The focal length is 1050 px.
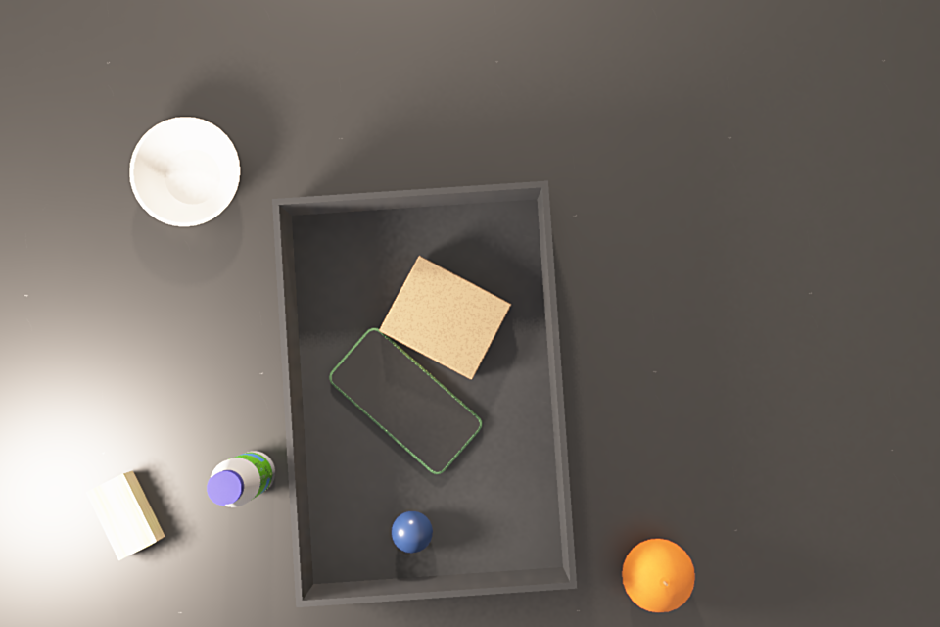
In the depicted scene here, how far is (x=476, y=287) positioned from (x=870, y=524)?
18.11 inches

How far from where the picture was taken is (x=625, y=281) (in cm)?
105.6

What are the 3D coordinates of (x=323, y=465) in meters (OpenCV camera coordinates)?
(-0.146, 0.152, 1.044)

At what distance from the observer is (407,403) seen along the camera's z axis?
1.04 meters

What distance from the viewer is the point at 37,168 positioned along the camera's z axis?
3.476 ft

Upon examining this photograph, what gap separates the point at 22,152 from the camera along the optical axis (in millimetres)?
1060

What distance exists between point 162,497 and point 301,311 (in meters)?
0.23

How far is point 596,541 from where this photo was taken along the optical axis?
1044 mm

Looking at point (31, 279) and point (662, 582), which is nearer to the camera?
point (662, 582)

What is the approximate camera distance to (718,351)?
1.05m

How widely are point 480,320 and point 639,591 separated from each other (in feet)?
0.98

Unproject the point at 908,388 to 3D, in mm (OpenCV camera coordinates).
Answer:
(440, 75, 1052)

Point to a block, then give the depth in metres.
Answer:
(125, 514), 1.014 metres

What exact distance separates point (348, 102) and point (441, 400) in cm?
31.6

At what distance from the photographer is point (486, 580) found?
1.00 meters

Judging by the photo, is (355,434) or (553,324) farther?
(355,434)

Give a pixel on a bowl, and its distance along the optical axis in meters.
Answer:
[184,171], 1.056 meters

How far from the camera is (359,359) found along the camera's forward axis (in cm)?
104.1
